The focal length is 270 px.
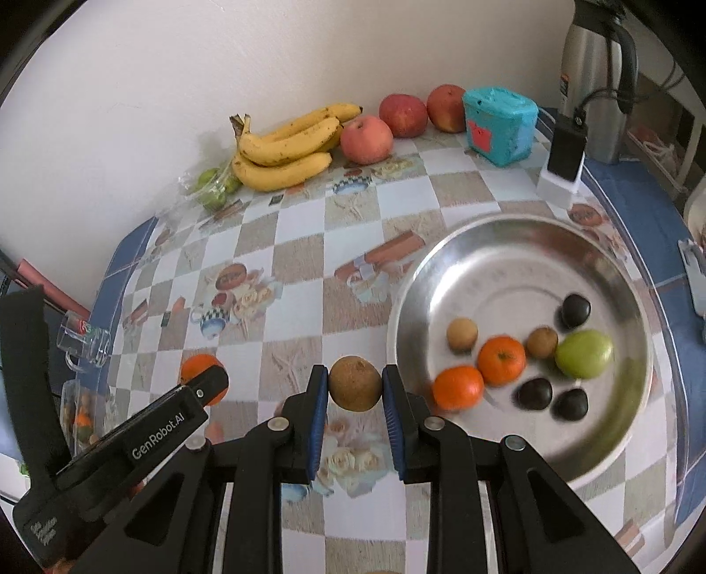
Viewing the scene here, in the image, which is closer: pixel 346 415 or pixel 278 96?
pixel 346 415

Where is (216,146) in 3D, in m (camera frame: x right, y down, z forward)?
(-0.271, -0.316, 0.428)

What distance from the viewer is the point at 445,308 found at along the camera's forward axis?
223mm

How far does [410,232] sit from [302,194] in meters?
0.172

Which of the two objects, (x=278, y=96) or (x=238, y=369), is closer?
(x=238, y=369)

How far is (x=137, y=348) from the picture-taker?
0.338 m

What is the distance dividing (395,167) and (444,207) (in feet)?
0.337

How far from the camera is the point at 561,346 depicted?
156mm

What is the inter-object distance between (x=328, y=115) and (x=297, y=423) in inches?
16.08

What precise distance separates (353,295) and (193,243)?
0.309 m

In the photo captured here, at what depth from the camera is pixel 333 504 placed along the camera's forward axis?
17.6cm

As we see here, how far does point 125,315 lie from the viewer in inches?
15.40

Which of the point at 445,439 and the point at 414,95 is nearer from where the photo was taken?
the point at 445,439

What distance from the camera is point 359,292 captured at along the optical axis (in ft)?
0.846

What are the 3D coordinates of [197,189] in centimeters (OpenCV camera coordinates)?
(-31.4, -23.2, 45.0)

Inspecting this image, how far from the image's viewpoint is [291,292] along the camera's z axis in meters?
0.283

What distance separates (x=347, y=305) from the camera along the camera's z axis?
25.6cm

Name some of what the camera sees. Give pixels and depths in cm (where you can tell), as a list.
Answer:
- green fruit (583, 354)
- steel bowl (521, 239): 21.4 cm
- brown round fruit (355, 382): 11.5 cm
